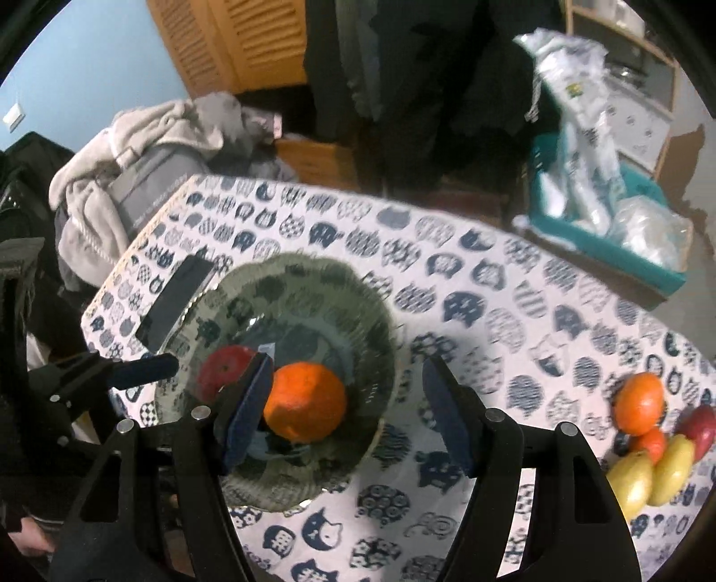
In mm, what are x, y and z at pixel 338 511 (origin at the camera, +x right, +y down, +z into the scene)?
(-6, 166, 157)

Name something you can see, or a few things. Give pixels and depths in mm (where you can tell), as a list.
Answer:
- counter [492,287]: 233 mm
- green glass bowl [358,305]

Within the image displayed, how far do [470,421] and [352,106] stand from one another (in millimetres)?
579

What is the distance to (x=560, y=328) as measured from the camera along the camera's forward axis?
209 millimetres

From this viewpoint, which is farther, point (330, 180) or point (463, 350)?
point (330, 180)

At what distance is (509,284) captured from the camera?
0.233 metres

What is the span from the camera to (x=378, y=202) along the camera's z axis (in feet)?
1.089

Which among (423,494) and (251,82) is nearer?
(423,494)

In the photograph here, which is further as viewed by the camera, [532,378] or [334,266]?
[334,266]

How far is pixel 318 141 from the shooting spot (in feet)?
2.481

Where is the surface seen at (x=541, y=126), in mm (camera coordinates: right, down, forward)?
(361, -301, 347)

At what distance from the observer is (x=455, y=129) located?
1.479 feet

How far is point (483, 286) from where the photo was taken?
23.6 cm

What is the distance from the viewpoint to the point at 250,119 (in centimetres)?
68.8

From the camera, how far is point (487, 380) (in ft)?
0.649

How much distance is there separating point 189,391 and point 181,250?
0.813ft

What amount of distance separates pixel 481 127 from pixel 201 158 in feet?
1.933

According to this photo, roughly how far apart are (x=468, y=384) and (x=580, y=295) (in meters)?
0.163
